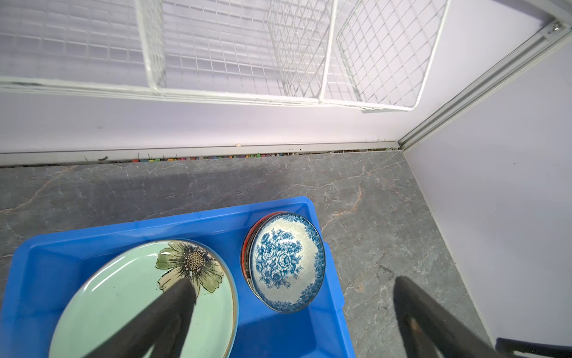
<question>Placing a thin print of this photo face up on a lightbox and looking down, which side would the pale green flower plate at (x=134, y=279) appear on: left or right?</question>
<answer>left</answer>
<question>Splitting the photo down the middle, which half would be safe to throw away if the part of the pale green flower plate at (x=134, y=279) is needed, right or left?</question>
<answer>right</answer>
